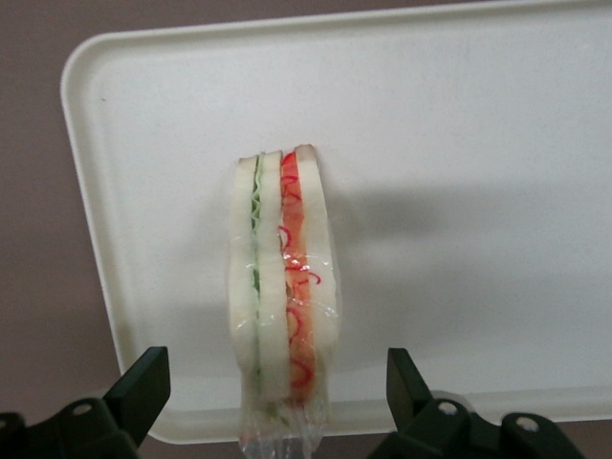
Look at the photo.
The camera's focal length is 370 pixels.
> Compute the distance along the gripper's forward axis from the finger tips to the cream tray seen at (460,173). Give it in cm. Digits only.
8
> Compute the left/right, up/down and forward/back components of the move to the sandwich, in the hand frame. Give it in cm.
right by 0, up by 3, back by 0
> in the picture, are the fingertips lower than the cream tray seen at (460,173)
yes
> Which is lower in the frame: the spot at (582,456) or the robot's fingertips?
the spot at (582,456)
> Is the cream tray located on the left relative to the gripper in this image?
no
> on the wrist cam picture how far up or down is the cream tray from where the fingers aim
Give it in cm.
up by 8
